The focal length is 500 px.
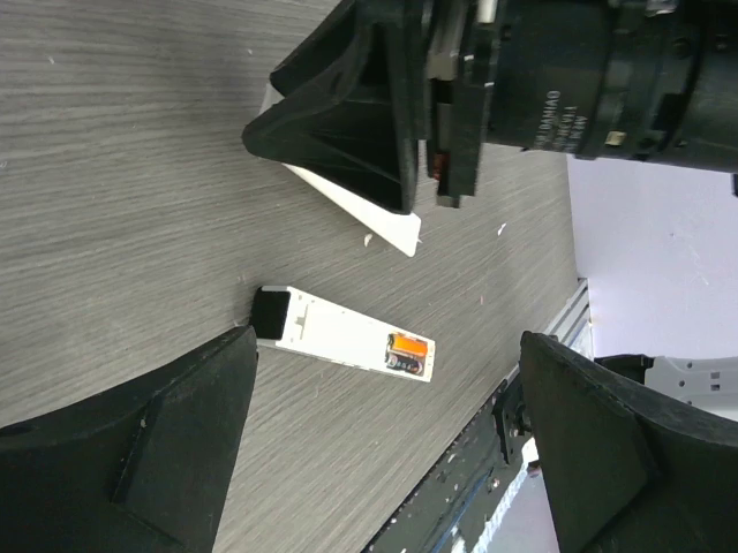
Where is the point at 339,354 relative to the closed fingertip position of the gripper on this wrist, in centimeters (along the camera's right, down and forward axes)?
(-2.0, 2.3, 12.2)

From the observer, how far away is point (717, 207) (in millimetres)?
652

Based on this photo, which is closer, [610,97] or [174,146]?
[610,97]

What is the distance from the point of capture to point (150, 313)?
211 mm

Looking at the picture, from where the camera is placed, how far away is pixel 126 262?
0.20 m

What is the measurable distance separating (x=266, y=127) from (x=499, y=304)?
0.37m

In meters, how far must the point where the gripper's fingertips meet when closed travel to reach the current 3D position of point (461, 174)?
0.07

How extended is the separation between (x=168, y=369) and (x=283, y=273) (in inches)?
6.37

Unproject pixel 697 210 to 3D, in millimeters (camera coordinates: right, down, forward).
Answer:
(458, -93, 667)

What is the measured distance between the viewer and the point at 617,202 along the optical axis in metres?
0.72

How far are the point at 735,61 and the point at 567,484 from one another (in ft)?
0.40

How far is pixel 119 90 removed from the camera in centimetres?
20.2

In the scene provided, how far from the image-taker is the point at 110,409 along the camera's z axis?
87mm

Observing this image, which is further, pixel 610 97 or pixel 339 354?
pixel 339 354

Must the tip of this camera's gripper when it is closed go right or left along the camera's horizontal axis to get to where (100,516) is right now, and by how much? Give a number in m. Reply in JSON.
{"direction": "left", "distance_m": 0.044}

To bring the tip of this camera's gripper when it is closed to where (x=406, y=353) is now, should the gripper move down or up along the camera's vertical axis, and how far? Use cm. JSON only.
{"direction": "down", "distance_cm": 3.1}

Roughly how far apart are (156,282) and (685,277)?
737 millimetres

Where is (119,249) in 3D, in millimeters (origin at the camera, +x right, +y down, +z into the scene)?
(-98, -11, 201)

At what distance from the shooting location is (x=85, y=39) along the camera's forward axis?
0.631 ft

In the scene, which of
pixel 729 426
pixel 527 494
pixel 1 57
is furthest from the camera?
pixel 527 494

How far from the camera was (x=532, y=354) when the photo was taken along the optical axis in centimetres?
13.3

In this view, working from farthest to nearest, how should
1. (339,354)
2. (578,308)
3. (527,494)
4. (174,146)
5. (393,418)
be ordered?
1. (578,308)
2. (527,494)
3. (393,418)
4. (339,354)
5. (174,146)

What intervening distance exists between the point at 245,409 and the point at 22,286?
0.10 m

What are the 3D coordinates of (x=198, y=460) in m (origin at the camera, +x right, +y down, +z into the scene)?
(-0.036, 0.039, 0.108)

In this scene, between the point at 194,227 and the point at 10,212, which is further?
the point at 194,227

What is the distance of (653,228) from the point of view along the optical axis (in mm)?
703

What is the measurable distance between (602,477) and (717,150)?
0.11m
